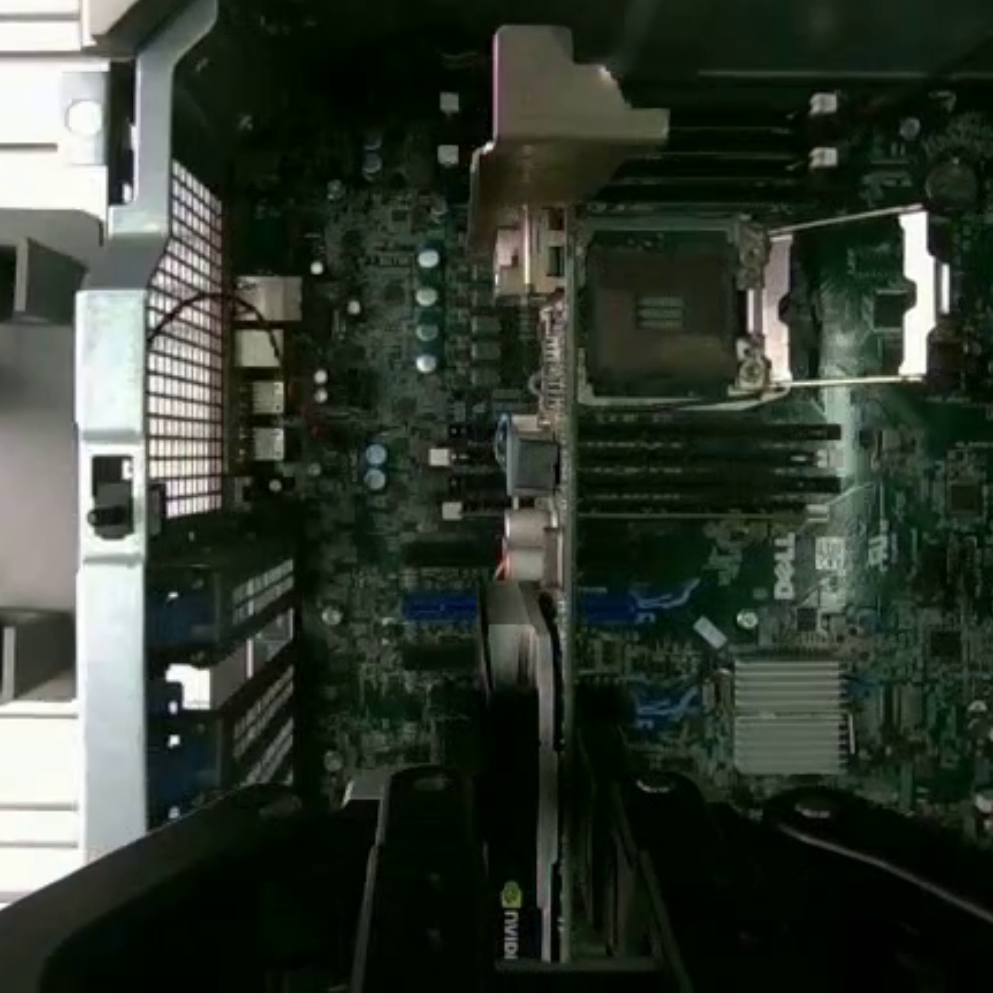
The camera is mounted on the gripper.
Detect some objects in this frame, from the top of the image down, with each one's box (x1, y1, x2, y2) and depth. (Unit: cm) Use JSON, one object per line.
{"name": "blue plastic part", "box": [401, 581, 700, 629], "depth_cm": 35.7}
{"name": "blue plastic part", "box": [145, 588, 217, 650], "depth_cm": 24.7}
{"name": "silver heat sink", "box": [733, 654, 846, 776], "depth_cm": 35.2}
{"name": "blue plastic part", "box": [631, 684, 700, 730], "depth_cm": 35.7}
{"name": "blue plastic part", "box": [147, 735, 214, 811], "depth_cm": 24.9}

